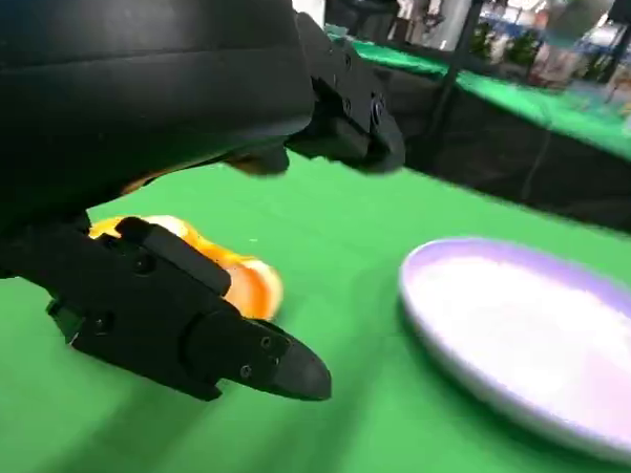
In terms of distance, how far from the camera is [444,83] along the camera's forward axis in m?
0.89

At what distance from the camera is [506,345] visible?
258 millimetres

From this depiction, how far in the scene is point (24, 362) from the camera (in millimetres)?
180

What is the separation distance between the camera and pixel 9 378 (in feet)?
0.56

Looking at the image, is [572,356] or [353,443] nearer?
[353,443]

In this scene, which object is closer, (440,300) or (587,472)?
(587,472)

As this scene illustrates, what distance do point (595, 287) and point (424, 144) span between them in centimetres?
68.2

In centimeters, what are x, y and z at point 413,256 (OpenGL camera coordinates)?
(6.9, -1.4, -29.0)

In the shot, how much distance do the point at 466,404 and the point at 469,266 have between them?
5.56 inches

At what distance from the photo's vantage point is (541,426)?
0.585 ft

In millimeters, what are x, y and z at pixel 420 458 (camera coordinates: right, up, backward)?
(45, -96, -175)

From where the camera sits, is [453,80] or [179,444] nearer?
[179,444]

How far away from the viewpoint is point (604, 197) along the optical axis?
81.2 centimetres

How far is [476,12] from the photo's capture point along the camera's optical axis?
32.36 inches

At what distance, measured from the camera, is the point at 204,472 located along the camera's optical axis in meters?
0.15

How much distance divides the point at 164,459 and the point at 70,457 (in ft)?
0.11

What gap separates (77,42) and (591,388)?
0.943ft

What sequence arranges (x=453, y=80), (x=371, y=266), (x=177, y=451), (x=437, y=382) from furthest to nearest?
(x=453, y=80) → (x=371, y=266) → (x=437, y=382) → (x=177, y=451)

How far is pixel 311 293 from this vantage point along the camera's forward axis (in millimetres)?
268

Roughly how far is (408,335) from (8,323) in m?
0.21

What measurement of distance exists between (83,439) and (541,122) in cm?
92.3

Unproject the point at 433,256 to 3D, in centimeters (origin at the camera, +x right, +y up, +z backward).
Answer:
(8.9, -1.5, -31.1)

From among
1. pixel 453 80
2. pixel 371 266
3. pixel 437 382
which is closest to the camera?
pixel 437 382
